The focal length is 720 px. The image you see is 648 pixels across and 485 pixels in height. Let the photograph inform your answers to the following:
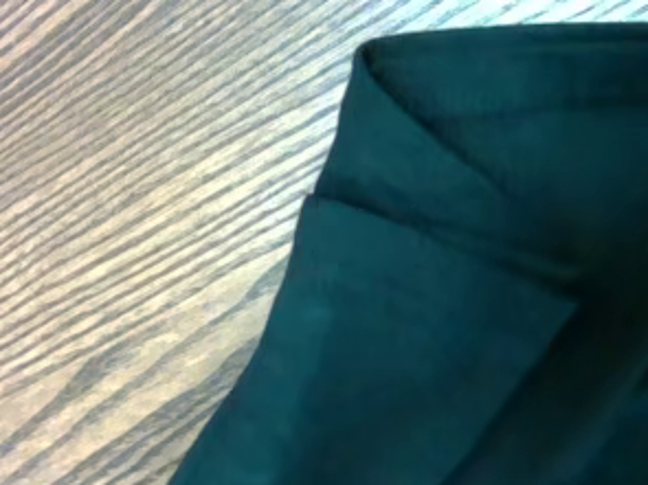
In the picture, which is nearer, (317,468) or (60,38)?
(317,468)

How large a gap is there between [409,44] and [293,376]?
3.79 inches

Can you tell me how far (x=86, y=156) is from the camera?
0.23m

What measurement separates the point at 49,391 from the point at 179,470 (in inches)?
2.20

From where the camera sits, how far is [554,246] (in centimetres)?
17.8

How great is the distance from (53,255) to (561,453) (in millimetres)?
168

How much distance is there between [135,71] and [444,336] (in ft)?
0.40

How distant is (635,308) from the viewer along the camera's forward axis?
0.554 ft

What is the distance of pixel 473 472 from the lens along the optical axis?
0.611 ft

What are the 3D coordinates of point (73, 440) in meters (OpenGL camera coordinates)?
(-0.081, -0.065, -0.242)

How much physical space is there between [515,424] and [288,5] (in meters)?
0.13

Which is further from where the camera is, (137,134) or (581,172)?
(137,134)

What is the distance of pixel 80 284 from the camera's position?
23.6cm

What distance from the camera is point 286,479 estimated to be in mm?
204

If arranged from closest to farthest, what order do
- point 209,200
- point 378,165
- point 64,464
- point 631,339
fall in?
point 631,339
point 378,165
point 209,200
point 64,464

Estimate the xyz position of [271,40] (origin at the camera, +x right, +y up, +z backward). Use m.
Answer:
(-0.014, 0.057, -0.205)

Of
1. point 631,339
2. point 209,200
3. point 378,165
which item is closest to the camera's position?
point 631,339

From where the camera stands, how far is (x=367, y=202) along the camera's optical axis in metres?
0.19

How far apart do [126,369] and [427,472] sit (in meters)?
0.10

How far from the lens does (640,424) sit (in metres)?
0.17

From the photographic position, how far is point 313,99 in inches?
7.93

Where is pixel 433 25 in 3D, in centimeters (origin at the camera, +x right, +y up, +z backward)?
(2.9, 5.7, -18.7)

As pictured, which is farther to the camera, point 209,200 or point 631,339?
point 209,200
